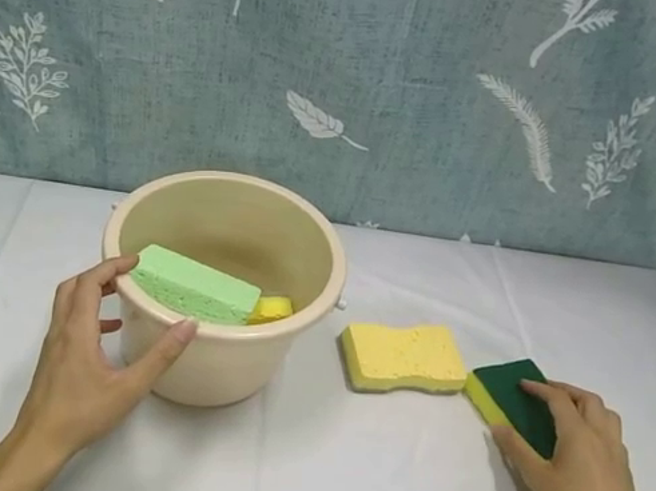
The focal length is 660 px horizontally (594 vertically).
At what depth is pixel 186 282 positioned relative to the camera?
20.74 inches

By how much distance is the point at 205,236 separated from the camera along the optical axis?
0.61 meters

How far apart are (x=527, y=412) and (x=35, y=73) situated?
0.59 m

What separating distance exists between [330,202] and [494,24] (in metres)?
0.29

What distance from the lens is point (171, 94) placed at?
0.65m

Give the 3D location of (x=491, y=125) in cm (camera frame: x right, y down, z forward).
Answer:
(16.9, -14.2, 71.2)

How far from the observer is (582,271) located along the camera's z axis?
34.83 inches

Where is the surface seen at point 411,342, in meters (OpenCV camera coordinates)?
(0.078, 0.102, 0.672)

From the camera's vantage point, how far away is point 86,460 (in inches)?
20.58

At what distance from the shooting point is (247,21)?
1.926ft

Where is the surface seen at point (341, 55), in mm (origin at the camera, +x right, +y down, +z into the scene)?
(13, -194, 593)

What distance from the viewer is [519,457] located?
1.986ft

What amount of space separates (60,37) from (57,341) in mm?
344

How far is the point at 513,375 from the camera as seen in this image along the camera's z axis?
67.6cm

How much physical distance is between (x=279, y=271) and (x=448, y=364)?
0.19m

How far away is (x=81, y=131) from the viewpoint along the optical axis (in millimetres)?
690
